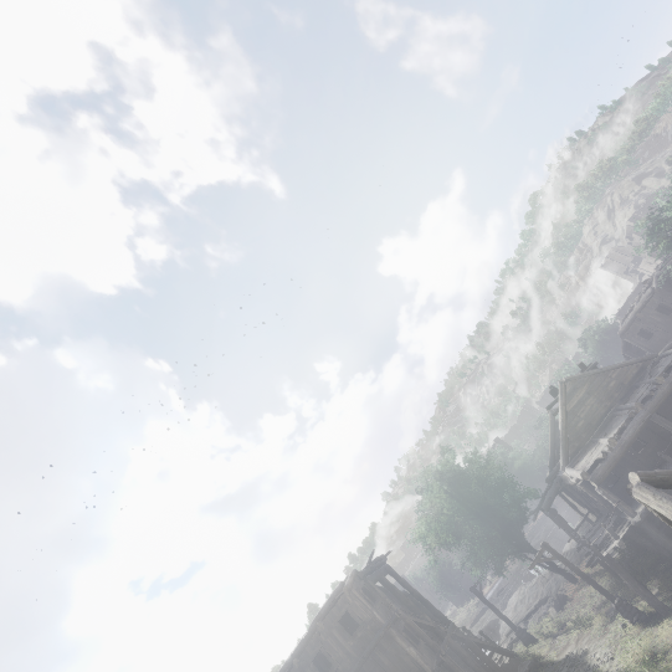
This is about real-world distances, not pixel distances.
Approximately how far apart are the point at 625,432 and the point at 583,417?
3.06 m

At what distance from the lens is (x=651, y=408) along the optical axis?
19.1 meters

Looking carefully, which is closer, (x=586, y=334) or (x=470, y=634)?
(x=470, y=634)

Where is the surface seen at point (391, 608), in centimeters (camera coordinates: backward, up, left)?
(-2190, -1506, -322)

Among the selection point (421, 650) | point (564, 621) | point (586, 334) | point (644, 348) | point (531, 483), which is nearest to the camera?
point (421, 650)

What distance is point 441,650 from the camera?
2039cm

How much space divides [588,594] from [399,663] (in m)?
13.8

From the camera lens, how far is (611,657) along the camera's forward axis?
55.0 feet

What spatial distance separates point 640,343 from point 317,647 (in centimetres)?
3048

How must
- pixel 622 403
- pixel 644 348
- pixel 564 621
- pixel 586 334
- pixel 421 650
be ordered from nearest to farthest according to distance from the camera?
pixel 421 650
pixel 622 403
pixel 564 621
pixel 644 348
pixel 586 334

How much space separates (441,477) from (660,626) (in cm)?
1737

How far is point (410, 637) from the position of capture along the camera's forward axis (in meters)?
20.8

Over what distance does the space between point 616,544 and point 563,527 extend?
284 inches

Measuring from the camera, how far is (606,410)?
2185 cm

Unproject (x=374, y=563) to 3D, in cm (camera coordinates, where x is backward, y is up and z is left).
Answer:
(-2463, -1413, -254)

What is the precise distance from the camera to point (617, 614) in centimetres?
1769

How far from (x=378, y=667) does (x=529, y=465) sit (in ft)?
175

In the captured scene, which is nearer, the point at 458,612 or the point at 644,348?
the point at 644,348

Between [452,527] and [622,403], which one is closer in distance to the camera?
[622,403]

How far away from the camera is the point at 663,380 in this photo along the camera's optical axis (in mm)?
19300

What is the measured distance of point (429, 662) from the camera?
1918 cm

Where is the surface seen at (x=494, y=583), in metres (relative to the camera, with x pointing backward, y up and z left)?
(-60.98, -38.82, -25.26)

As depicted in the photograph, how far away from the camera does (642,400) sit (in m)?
21.2
